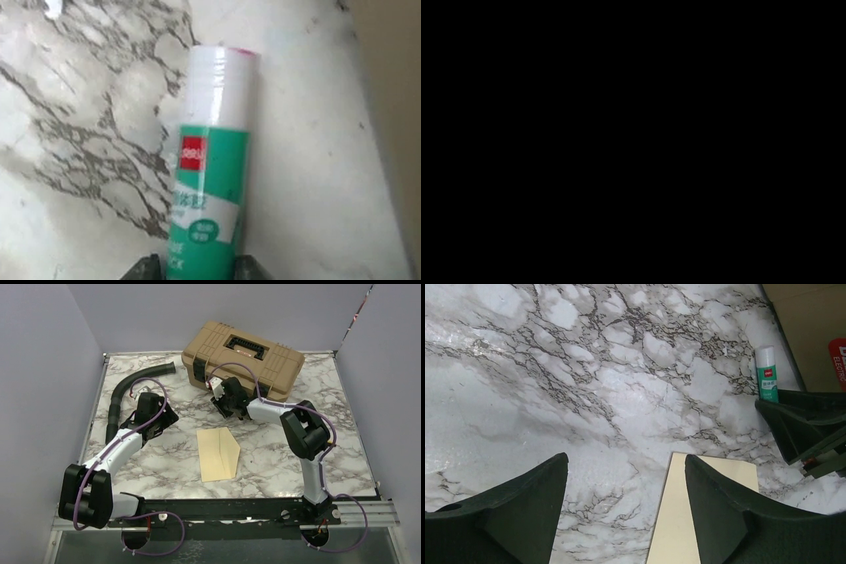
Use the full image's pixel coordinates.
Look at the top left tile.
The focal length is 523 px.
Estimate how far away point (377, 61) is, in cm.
13.4
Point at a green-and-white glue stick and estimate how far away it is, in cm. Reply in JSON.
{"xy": [212, 197], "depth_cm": 14.0}
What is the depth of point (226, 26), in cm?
15.0
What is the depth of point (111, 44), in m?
0.147
